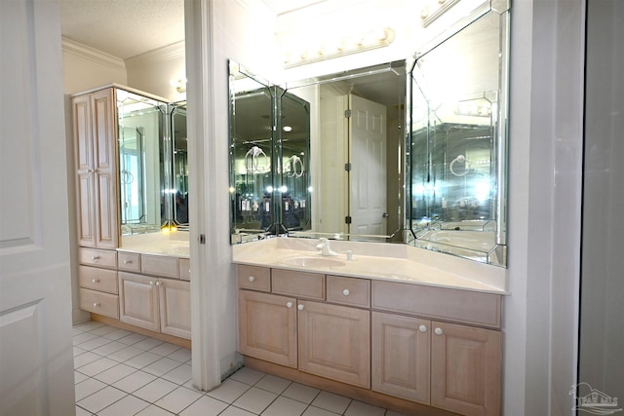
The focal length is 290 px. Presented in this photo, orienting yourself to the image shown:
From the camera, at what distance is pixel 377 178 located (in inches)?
84.7

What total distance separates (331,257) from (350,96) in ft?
4.08

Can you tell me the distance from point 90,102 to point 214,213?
2060mm

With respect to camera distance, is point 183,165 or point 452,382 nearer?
point 452,382

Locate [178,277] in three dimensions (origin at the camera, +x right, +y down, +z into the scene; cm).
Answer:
(-108, 56, 236)

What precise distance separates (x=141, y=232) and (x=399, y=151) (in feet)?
8.53

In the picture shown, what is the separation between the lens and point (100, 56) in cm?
305

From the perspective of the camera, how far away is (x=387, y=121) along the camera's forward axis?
2068mm

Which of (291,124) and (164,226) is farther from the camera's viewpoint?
(164,226)

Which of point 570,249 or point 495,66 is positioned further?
point 495,66

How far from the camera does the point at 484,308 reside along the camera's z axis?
137 cm

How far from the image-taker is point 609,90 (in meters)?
0.62

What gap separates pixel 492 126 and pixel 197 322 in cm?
205

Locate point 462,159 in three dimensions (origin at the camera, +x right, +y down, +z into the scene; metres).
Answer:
(0.85, -0.28, 1.64)

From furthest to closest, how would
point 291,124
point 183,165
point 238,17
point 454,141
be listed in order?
point 183,165, point 291,124, point 238,17, point 454,141

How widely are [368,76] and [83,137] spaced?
2801 mm

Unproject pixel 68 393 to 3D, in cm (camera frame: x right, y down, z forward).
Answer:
(-92, 70, 110)

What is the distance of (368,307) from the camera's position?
1.65m

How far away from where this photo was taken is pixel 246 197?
2.33 metres

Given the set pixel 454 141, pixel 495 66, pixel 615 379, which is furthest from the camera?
pixel 454 141

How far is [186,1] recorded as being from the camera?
1772mm

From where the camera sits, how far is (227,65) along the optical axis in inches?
79.4

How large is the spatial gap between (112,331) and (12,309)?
2264mm
